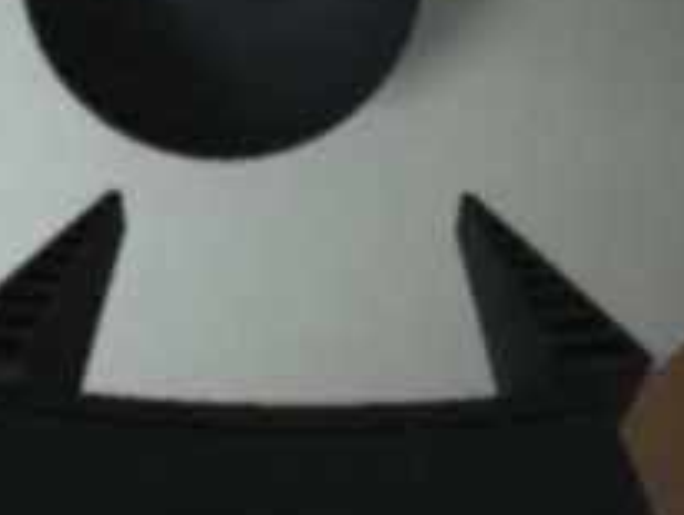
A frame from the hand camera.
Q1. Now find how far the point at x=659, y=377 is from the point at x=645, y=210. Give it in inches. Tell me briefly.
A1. I get 61.0 inches.

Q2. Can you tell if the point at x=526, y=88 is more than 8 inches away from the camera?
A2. yes

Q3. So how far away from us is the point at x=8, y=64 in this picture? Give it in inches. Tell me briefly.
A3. Estimated at 11.9 inches.

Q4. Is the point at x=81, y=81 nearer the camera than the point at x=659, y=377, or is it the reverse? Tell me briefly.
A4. That would be the point at x=81, y=81.

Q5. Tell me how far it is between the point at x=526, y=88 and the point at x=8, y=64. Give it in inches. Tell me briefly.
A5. Around 11.4 inches.

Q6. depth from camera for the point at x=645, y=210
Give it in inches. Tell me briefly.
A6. Around 15.7 inches.

